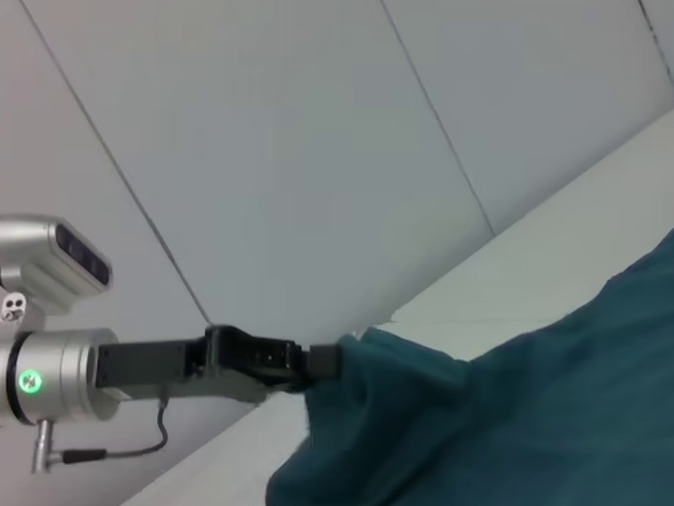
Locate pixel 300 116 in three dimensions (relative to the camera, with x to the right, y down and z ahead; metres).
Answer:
(-0.043, -0.161, 0.957)

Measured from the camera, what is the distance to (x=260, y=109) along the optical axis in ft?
3.06

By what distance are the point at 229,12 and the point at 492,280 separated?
0.42 m

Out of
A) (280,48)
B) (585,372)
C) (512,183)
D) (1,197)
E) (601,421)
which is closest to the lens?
(601,421)

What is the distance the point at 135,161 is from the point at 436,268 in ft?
1.31

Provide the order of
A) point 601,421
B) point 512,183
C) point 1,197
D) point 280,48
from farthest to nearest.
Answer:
point 512,183
point 280,48
point 1,197
point 601,421

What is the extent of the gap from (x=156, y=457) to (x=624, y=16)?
87.7 cm

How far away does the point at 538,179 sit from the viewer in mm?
1115

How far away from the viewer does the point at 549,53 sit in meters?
1.12

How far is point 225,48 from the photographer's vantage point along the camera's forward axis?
915 millimetres

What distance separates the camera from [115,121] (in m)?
0.86

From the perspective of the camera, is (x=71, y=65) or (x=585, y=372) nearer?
(x=585, y=372)

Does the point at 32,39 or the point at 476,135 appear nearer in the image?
the point at 32,39

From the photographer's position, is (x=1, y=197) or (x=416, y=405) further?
(x=1, y=197)

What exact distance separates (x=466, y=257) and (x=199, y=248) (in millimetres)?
363

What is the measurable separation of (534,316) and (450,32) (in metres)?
0.48

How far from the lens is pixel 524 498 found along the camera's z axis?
17.83 inches

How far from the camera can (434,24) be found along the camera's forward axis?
1.04 metres

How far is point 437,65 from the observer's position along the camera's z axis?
3.426ft

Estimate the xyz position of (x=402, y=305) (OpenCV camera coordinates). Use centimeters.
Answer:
(8.3, 6.7, 101.5)

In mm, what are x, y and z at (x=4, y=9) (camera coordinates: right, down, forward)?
(-324, -238, 810)

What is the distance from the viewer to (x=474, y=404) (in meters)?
0.56

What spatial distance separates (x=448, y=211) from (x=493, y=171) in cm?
9.1
